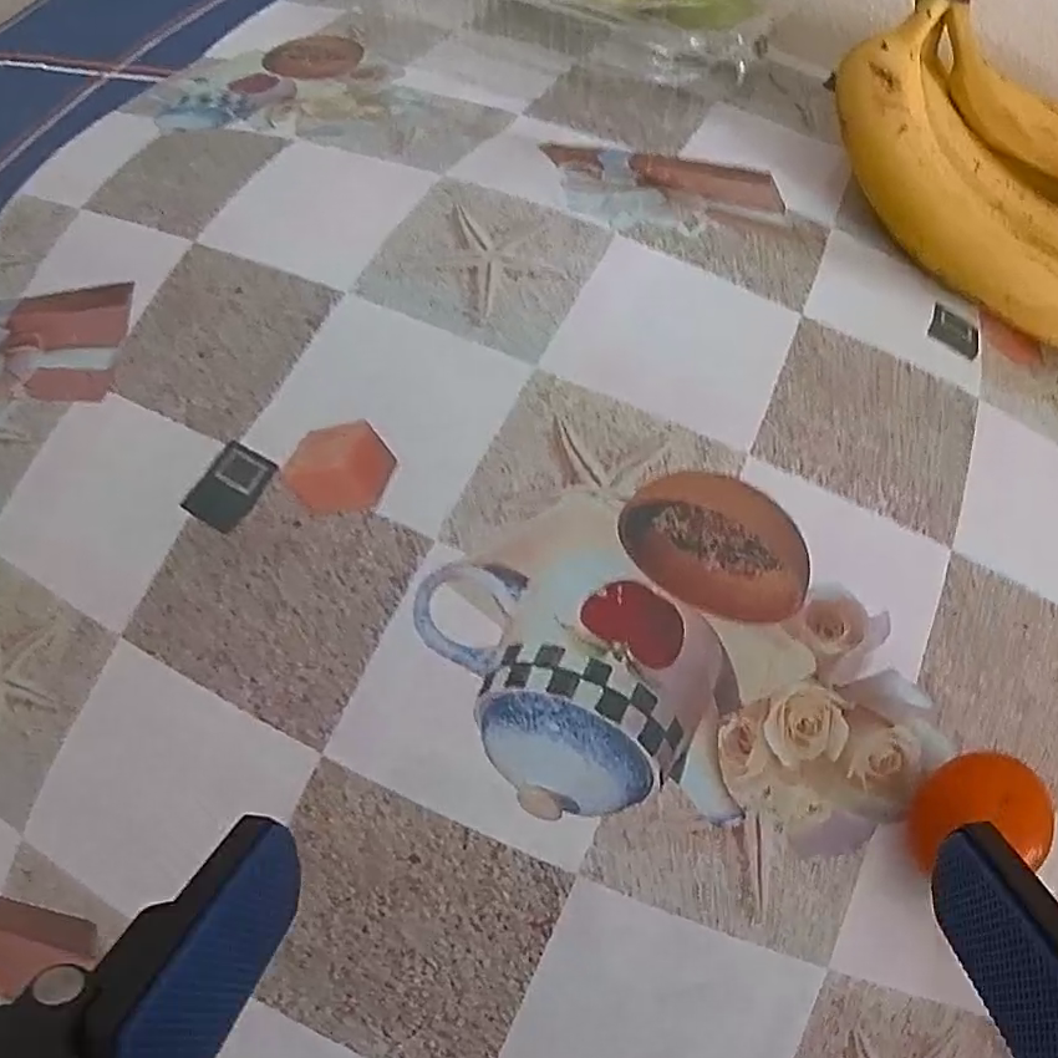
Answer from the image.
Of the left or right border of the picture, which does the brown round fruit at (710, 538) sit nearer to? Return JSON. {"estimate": "right"}
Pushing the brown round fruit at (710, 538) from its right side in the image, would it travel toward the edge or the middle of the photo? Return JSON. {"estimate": "the middle"}
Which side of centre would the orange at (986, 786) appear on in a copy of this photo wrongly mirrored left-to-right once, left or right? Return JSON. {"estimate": "left"}
